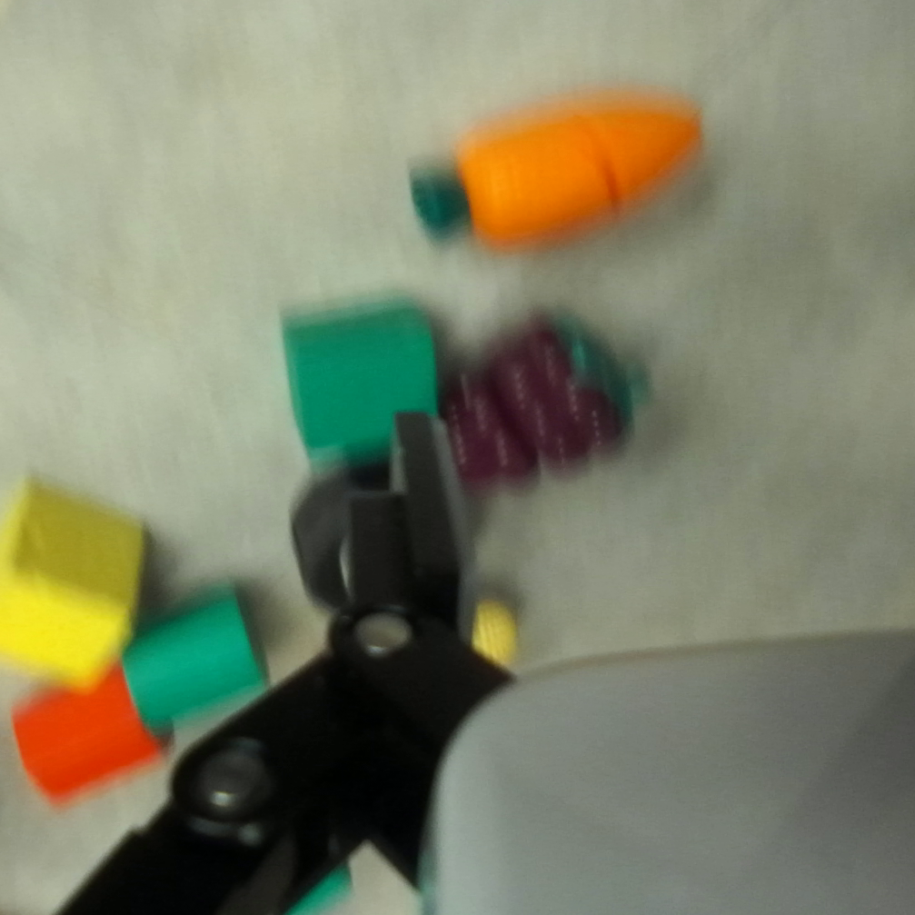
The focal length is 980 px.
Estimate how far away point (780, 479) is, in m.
0.375
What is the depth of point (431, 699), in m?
0.097
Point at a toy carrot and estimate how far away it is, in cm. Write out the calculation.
Location: (560, 164)
Endpoints: (419, 216), (700, 122)
Size in the image = √((700 − 419)² + (216 − 122)²) = 296 px
Actual size ≈ 7.9 cm
Distance from the camera = focal length × actual size / size in the image = 980 × 7.9 / 296 = 26.2 cm
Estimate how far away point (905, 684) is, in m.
0.078
